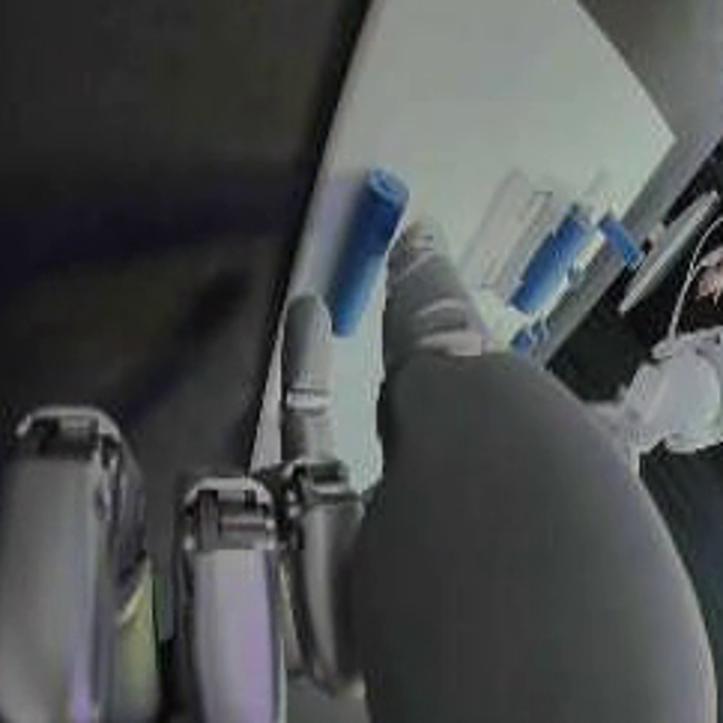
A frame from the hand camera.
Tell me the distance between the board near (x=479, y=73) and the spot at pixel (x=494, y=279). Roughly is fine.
Roughly 109 mm.
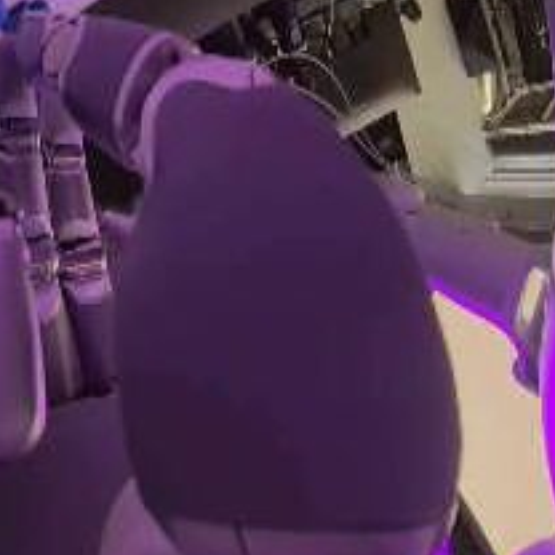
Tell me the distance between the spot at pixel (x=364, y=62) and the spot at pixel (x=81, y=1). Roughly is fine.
Roughly 1489 mm.
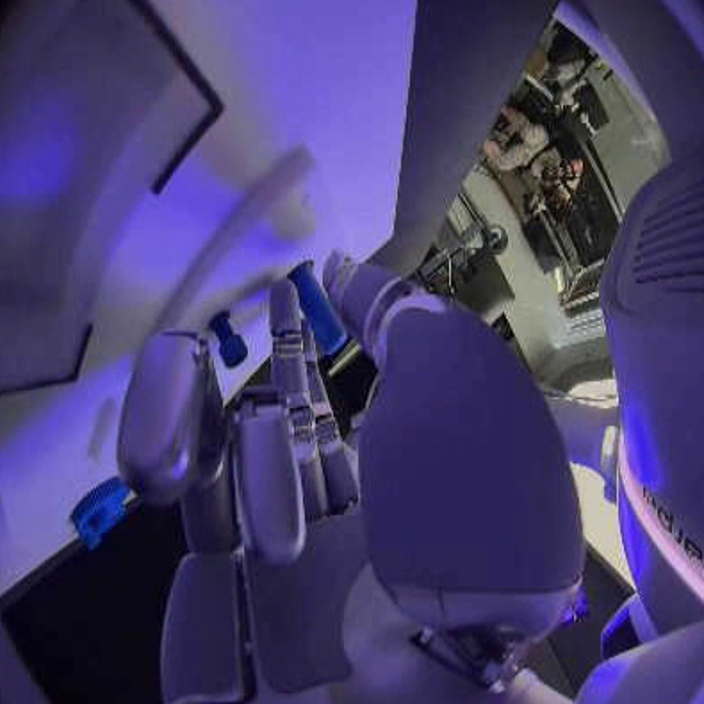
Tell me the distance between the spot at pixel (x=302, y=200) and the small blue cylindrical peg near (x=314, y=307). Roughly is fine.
Roughly 45 mm.
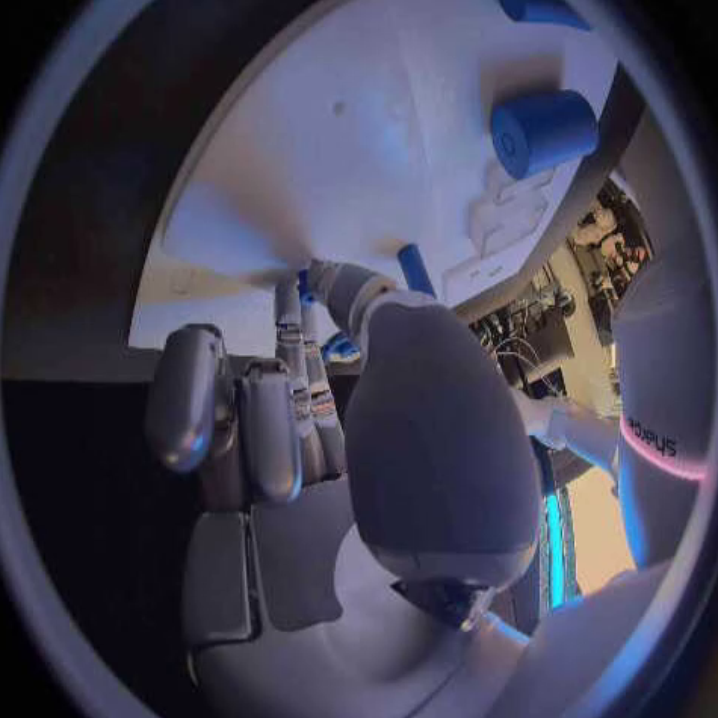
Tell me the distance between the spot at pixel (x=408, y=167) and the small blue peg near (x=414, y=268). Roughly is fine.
Roughly 56 mm.
